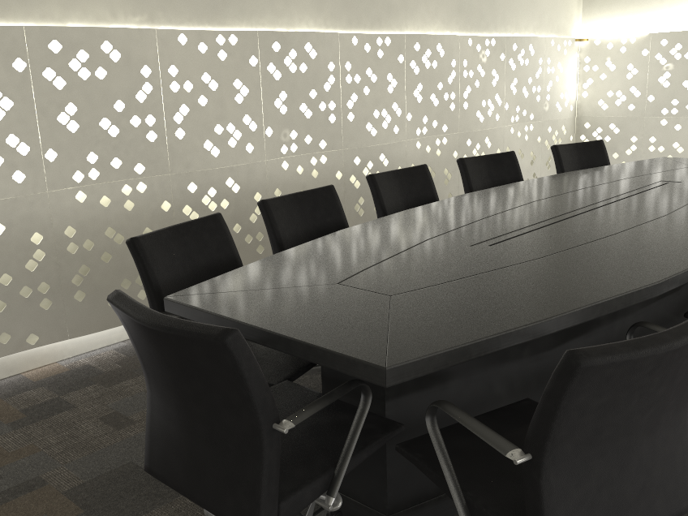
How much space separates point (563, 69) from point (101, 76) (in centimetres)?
416

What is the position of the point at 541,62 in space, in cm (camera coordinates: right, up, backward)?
(157, 156, -575)

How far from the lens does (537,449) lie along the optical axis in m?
1.21

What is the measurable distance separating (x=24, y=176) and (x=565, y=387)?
8.30ft

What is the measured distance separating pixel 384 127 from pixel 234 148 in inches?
49.6

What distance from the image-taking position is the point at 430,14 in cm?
474

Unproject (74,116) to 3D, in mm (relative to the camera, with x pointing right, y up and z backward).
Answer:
(-1129, 592, -3017)

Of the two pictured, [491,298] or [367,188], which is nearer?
[491,298]

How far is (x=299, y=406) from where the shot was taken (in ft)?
5.83

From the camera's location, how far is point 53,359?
3.16m

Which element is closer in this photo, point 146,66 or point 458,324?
point 458,324

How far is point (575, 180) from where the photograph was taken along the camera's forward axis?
11.2ft

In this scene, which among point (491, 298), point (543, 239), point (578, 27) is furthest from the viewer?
point (578, 27)

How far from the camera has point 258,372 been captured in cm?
132

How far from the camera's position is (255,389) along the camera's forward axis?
132cm

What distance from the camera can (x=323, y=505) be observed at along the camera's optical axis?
1.49 meters

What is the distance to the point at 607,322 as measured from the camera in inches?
88.8

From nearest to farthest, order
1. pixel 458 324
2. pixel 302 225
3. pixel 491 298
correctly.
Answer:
pixel 458 324
pixel 491 298
pixel 302 225

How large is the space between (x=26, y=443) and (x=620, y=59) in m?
5.38

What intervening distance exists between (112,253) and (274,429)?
82.8 inches

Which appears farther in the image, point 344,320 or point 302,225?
point 302,225

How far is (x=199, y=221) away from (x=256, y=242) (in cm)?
154

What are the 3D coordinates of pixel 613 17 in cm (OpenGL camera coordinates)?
(226, 201, -607)
